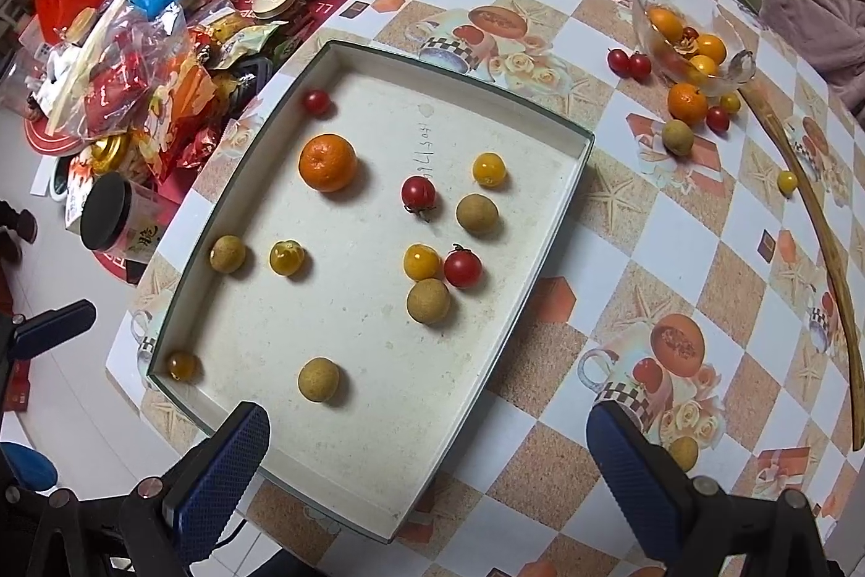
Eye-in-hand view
The physical width of the red cherry tomato seen at [461, 267] comes out to 2 cm.
